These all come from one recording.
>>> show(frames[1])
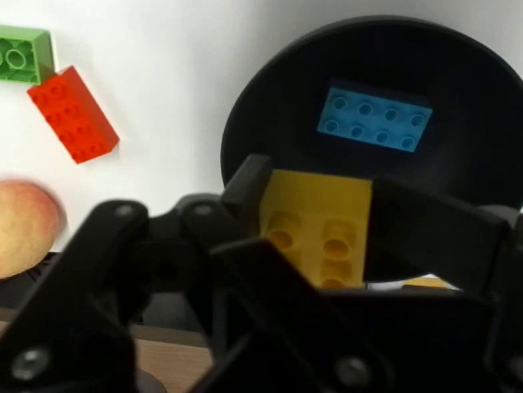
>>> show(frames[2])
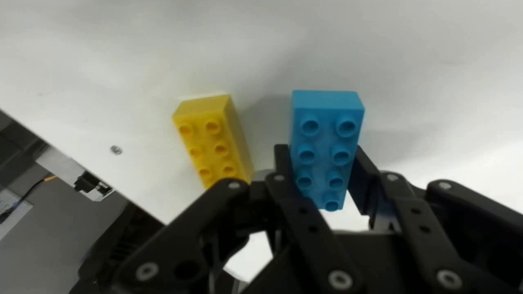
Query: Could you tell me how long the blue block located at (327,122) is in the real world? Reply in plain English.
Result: The length of the blue block located at (327,122) is about 6 cm.
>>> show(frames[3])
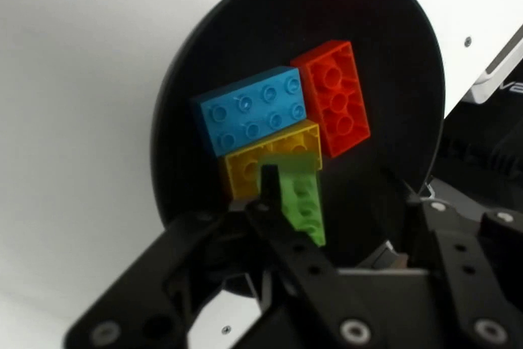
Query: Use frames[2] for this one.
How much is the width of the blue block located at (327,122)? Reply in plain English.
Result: The width across the blue block located at (327,122) works out to 3 cm.
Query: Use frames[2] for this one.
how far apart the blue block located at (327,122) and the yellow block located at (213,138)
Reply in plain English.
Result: The distance separating the blue block located at (327,122) and the yellow block located at (213,138) is roughly 6 cm.
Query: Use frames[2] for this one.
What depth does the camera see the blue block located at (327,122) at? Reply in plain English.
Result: In camera coordinates, the blue block located at (327,122) has a depth of 14 cm.
